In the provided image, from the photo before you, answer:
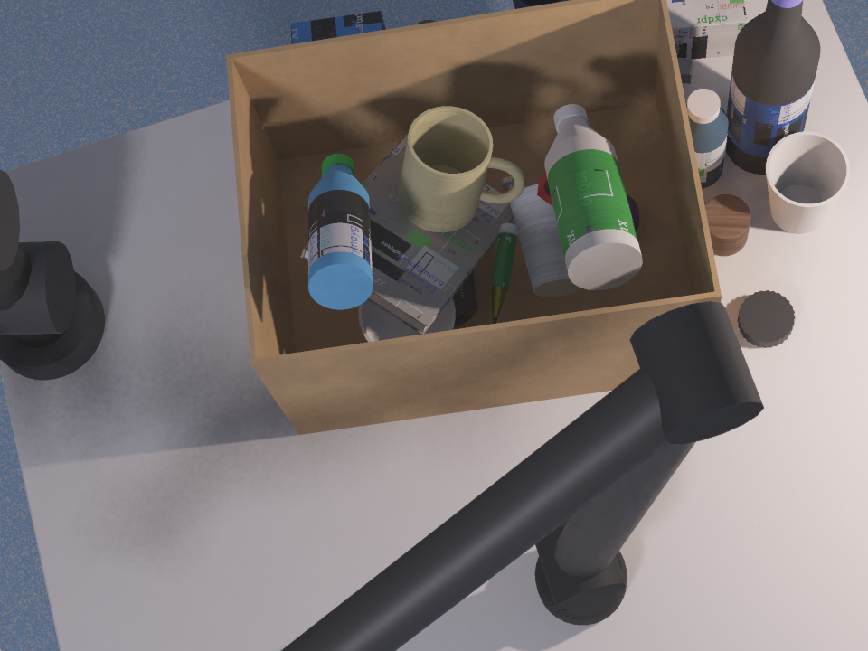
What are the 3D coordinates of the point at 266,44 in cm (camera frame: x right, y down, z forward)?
(-26.0, -43.4, 257.9)

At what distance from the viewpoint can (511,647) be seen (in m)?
1.53

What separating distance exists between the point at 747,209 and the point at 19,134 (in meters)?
1.37

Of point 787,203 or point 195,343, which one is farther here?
point 195,343

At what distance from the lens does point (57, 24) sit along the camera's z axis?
263.3cm

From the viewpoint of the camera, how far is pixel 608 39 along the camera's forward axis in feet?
5.12

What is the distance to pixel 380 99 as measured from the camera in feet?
5.31

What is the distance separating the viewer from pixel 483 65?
5.184 ft

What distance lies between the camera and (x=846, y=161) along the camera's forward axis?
5.089 feet

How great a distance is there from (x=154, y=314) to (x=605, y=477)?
0.75 metres

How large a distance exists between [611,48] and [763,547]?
0.49 meters

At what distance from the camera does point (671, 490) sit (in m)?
1.56

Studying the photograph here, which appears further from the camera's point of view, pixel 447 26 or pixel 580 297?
pixel 580 297

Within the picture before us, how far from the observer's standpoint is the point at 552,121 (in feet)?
5.57

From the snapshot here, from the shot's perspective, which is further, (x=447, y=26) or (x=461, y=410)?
(x=461, y=410)

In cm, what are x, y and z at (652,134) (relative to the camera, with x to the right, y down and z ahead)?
(22.0, -19.3, 168.1)

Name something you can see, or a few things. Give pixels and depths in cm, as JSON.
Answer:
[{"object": "bottle", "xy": [339, 237], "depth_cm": 143.0}, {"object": "cup", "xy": [805, 180], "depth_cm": 163.5}]

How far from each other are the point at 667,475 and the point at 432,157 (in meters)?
0.51
